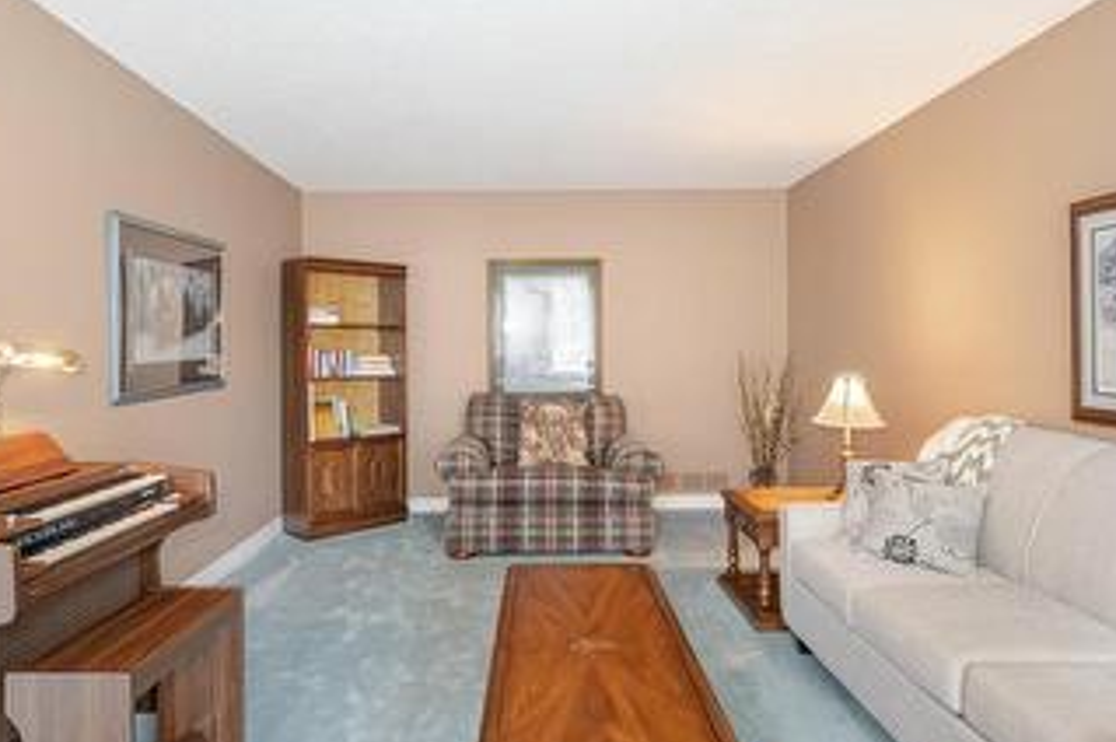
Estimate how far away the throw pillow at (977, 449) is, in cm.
289.6
